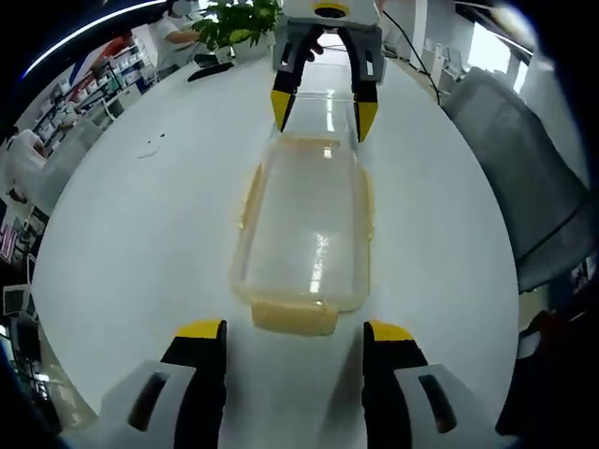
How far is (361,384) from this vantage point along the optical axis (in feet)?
0.360

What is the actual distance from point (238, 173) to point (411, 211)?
190mm

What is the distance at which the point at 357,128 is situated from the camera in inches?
6.87

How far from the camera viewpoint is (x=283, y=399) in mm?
109

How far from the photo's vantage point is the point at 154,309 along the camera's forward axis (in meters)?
0.144

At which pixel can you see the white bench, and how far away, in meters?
[140, 235], 0.184 meters

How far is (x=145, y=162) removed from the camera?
252 millimetres

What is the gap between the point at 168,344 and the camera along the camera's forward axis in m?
0.129

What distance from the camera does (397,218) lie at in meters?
0.172

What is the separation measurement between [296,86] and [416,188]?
166 mm

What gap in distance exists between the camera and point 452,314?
0.409 ft

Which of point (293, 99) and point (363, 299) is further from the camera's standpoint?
point (293, 99)

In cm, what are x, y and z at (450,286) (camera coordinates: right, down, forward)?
(14.4, 5.1, 13.7)

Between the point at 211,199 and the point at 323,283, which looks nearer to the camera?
the point at 323,283

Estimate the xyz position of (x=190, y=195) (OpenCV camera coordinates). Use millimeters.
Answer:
(-120, -41, 202)

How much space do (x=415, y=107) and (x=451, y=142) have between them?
0.377 ft

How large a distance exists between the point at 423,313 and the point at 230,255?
0.174 m

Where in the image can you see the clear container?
(306,235)
